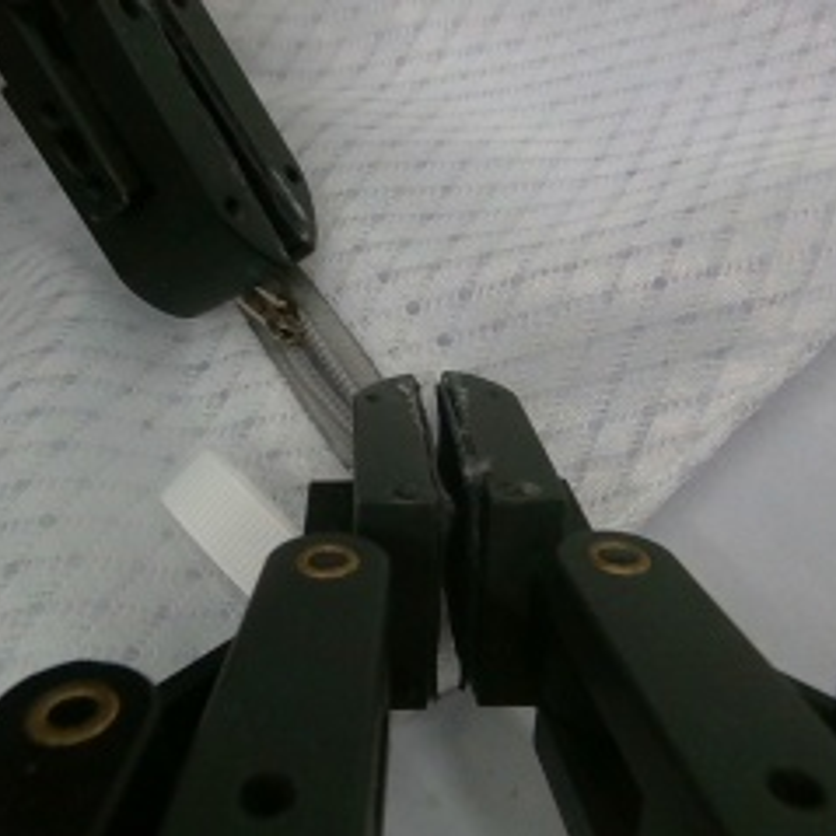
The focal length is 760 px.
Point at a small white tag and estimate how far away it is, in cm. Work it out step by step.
Location: (222, 512)
Opposite edges: (201, 547), (258, 490)
Span in the image = sqrt((258 - 201)^2 + (547 - 490)^2) = 81 px
Actual span ≈ 1.0 cm
Depth = focal length * actual span / span in the image = 760 * 1.0 / 81 = 9.4 cm
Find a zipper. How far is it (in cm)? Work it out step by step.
Location: (309, 344)
Opposite edges: (291, 384), (355, 342)
Span in the image = sqrt((355 - 291)^2 + (384 - 342)^2) = 77 px
Actual span ≈ 1.3 cm
Depth = focal length * actual span / span in the image = 760 * 1.3 / 77 = 12.8 cm
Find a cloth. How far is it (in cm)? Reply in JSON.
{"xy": [634, 183], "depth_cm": 13.7}
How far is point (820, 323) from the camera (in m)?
0.12
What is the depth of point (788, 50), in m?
0.15
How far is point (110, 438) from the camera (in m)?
0.12
